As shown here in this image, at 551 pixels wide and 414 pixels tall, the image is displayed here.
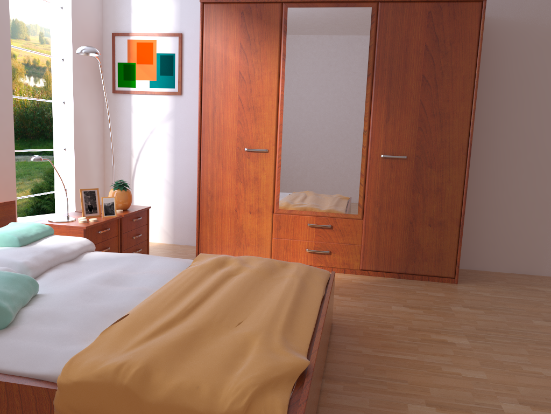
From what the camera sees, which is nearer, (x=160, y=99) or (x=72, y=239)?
(x=72, y=239)

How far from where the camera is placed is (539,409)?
1.88 metres

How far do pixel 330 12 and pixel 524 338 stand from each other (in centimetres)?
244

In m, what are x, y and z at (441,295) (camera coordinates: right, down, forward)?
(1.12, 0.60, 3.22)

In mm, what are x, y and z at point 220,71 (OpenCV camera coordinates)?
(-417, -1019, 3606)

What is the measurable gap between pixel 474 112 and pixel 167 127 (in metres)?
2.51

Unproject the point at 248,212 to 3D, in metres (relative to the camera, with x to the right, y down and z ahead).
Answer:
(-0.21, 0.04, 3.72)

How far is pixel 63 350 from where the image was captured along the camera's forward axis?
1.52m

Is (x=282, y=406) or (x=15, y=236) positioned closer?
(x=282, y=406)

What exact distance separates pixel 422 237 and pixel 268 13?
1.99 meters

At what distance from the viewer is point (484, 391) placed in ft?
6.55

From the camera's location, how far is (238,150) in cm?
366

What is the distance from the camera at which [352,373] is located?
6.90 feet

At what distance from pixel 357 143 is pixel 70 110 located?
91.2 inches

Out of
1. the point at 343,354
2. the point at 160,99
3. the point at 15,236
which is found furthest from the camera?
the point at 160,99

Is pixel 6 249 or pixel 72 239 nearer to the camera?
pixel 6 249

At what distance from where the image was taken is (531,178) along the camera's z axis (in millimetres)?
3739

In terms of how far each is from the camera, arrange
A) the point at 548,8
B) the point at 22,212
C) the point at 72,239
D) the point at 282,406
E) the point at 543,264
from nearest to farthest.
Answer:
1. the point at 282,406
2. the point at 72,239
3. the point at 548,8
4. the point at 543,264
5. the point at 22,212

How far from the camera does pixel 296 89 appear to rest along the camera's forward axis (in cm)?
351

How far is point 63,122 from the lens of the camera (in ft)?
12.8

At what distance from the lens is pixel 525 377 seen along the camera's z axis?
2.14m

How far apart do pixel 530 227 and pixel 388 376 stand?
2361mm

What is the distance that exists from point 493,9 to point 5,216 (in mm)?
3697
